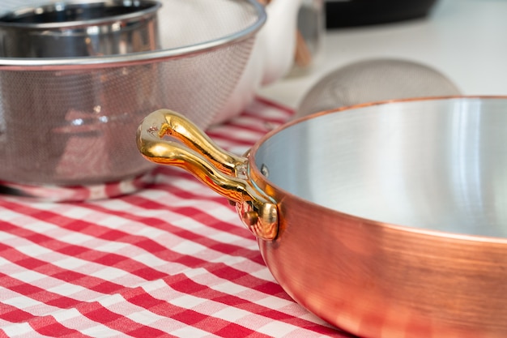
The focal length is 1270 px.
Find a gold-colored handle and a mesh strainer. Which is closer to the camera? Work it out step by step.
Gold-colored handle: at (208, 166), depth ≈ 68.7 cm
Mesh strainer: at (376, 84), depth ≈ 104.6 cm
Comparison: 68.7 < 104.6
Answer: gold-colored handle
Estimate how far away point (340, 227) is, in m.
0.64
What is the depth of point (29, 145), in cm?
87.6
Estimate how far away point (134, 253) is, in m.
0.82
